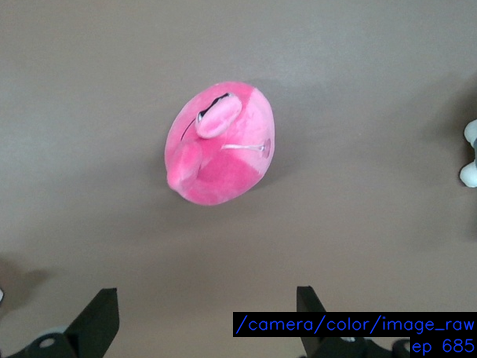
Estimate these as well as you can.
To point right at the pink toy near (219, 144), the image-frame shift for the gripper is up.
